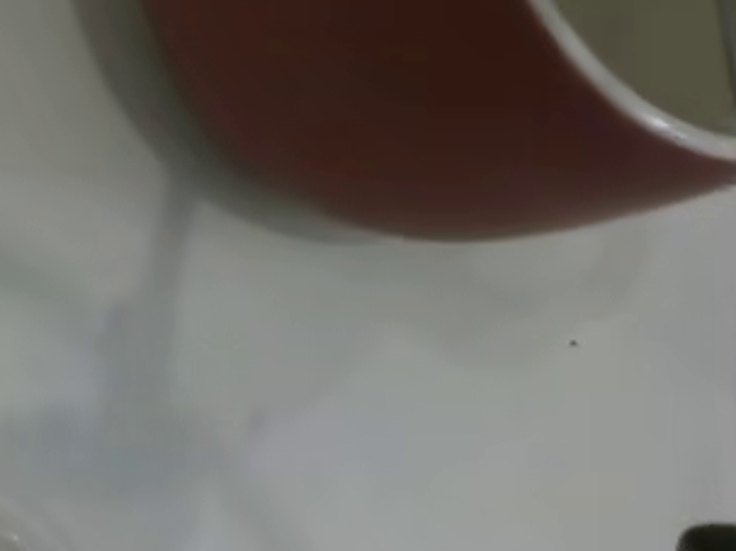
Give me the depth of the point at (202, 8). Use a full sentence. The point at (202, 8) lies at roughly 20.0 centimetres from the camera.
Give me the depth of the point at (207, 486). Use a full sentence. In camera coordinates, the point at (207, 486) has a depth of 23.6 centimetres.
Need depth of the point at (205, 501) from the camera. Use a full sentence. From the viewpoint of this photo, the point at (205, 501) is 23.6 centimetres away.
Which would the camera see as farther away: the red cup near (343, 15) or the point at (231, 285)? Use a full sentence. Of the red cup near (343, 15) and the point at (231, 285), the one farther from the camera is the point at (231, 285).
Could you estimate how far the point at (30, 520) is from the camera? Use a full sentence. The distance between the lens and the point at (30, 520) is 22.1 centimetres.
